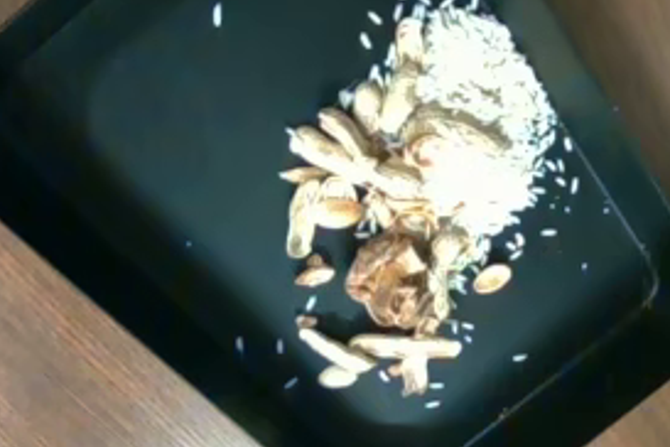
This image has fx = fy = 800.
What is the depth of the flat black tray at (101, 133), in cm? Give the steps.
True size ≈ 19.5 cm
Opposite edges: (162, 354), (551, 17)
Size in the image = √((551 − 162)² + (354 − 17)²) = 515 px
Depth = focal length × true size ÷ size in the image = 800 × 19.5 ÷ 515 = 30.3 cm
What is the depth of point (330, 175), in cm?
30.6
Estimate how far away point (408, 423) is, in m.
0.370
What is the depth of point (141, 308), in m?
0.304
